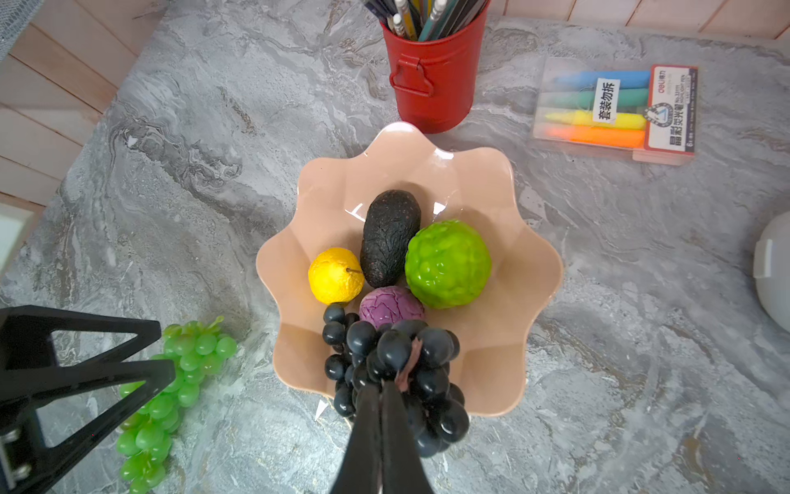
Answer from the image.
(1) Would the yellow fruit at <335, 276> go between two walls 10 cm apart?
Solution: Yes.
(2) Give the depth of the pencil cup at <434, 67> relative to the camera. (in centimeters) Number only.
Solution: 24.3
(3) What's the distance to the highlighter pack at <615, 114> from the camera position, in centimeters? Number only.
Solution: 27.0
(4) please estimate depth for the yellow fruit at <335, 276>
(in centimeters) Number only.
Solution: 24.2
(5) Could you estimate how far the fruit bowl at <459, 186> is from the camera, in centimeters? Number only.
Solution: 26.7
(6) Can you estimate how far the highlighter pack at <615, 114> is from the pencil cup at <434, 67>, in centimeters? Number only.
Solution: 18.7
